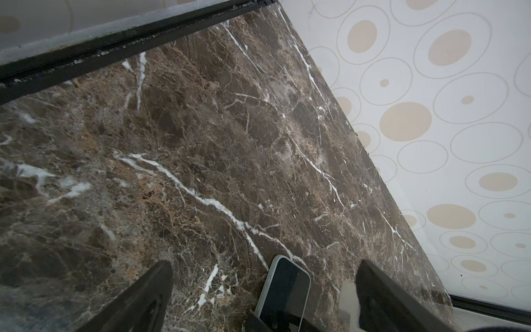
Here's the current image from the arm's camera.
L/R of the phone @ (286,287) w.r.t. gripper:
Right.
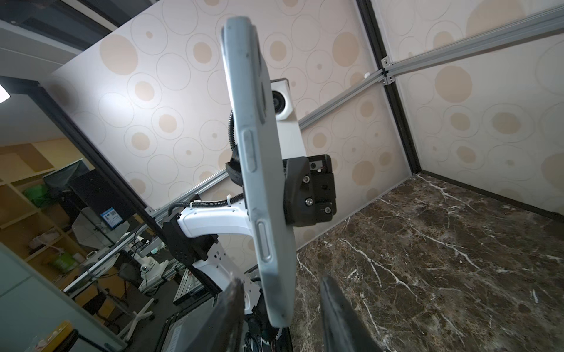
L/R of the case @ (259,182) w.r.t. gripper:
Left.
